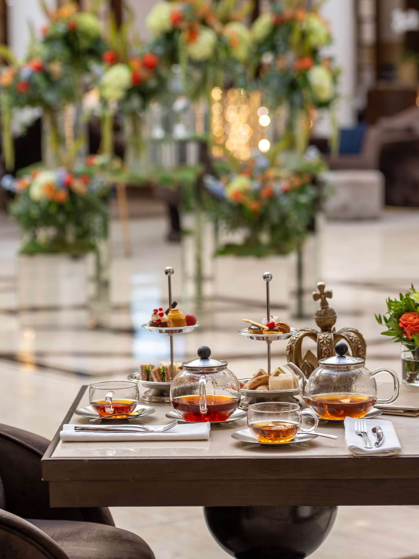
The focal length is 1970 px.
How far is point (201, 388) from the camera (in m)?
3.746
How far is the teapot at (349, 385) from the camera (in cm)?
381.7
